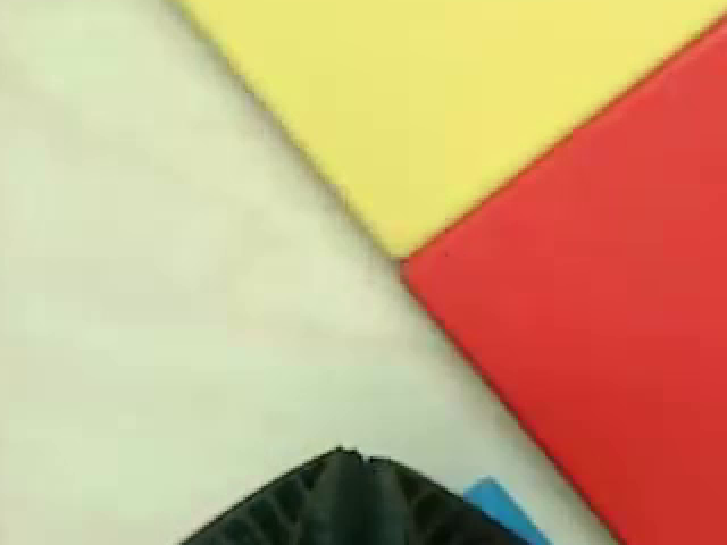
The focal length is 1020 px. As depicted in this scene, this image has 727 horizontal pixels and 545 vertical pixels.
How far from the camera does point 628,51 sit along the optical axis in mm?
104

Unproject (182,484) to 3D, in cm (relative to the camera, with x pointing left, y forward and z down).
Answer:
(2.2, 12.9, 2.6)

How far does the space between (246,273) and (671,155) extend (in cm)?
4.9

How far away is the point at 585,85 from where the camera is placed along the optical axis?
106 mm

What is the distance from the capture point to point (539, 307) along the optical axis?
0.113m

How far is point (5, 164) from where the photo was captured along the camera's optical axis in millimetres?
119

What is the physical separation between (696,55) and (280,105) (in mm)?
43

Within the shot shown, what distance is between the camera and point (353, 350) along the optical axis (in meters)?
0.120

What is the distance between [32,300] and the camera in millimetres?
123

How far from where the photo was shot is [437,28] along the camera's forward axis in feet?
0.347

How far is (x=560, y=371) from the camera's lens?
0.115 m

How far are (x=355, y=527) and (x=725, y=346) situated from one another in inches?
1.82

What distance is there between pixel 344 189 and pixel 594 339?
0.107 feet

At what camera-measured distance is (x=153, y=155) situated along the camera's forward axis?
0.381ft

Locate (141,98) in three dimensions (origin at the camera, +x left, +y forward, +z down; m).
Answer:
(0.024, 0.114, -0.019)

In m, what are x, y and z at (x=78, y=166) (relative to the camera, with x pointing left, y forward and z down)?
(0.032, 0.118, -0.012)
